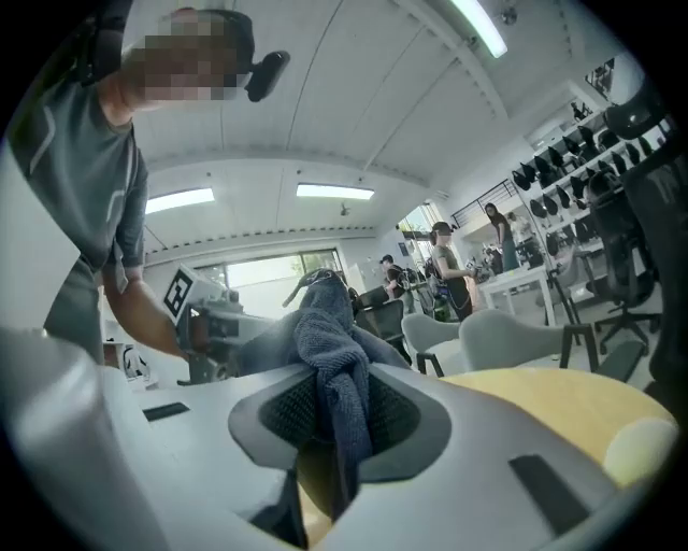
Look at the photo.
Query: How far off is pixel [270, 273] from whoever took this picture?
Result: Measured from the camera, pixel [270, 273] is 3.374 meters away.
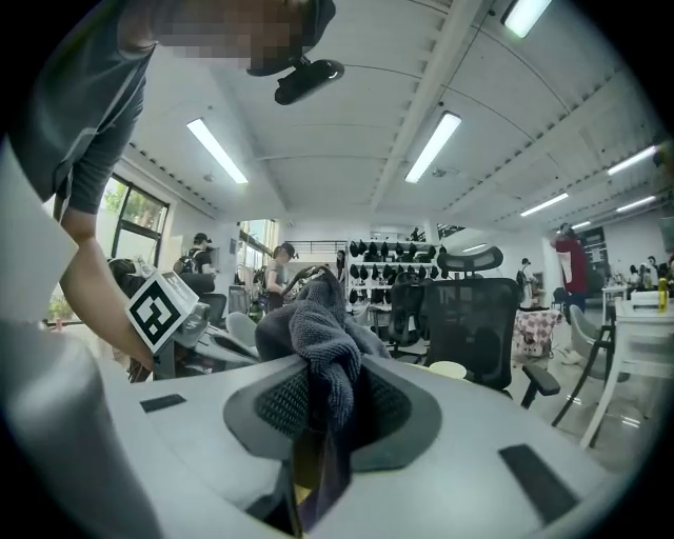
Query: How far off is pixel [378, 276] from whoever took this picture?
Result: Measured from the camera, pixel [378, 276] is 2.778 meters away.
